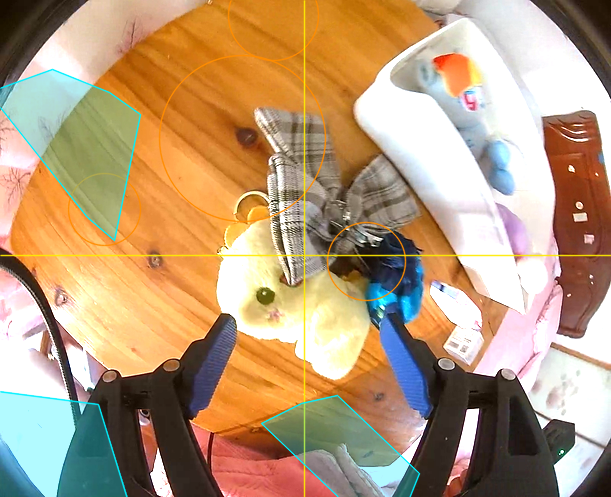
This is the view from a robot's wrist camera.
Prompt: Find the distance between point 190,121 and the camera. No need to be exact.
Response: 0.11 metres.

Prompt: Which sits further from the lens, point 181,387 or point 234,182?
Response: Point 234,182.

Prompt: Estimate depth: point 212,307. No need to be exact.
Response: 0.15 metres.

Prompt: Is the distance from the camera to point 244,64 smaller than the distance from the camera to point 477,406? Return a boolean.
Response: False

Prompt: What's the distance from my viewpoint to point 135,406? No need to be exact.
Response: 0.05 metres.

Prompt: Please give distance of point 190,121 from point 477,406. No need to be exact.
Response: 0.20 metres.

